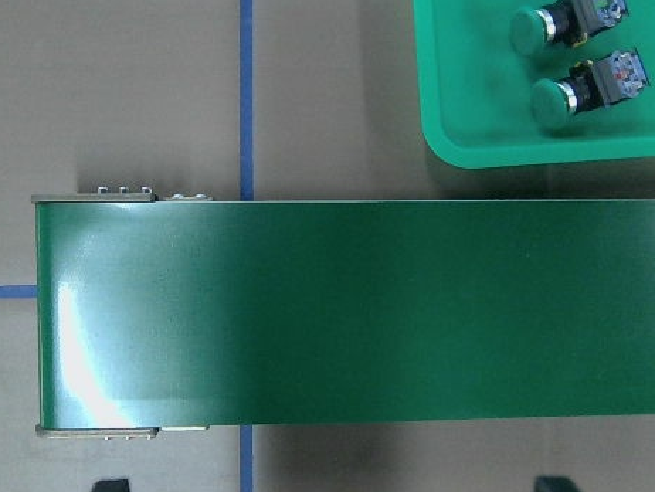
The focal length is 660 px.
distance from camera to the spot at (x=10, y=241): 48 centimetres
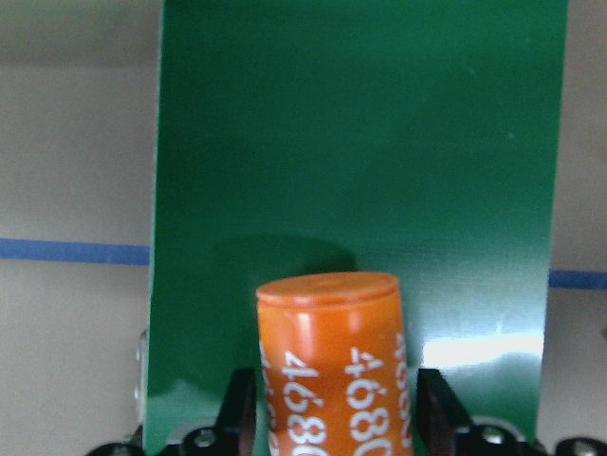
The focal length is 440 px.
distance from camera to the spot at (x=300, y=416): 13 centimetres
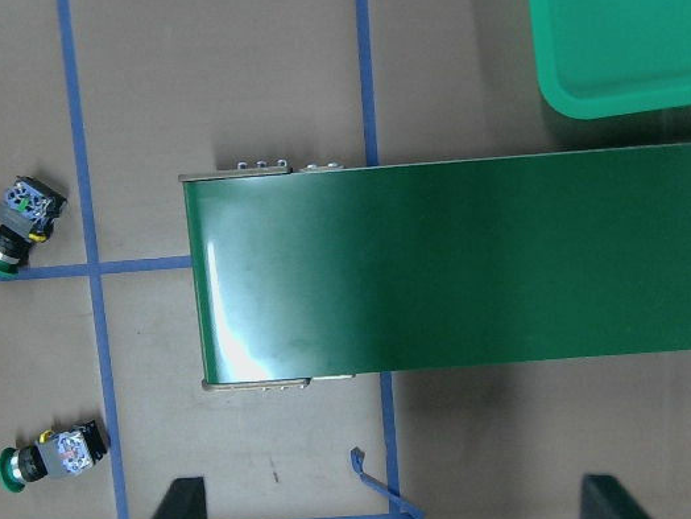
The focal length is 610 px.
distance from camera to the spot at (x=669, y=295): 43 centimetres
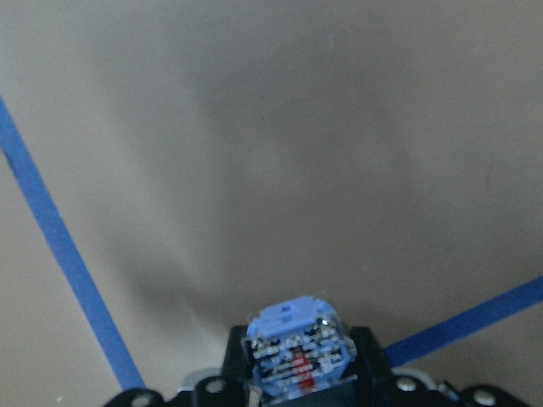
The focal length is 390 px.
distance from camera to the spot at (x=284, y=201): 16 centimetres
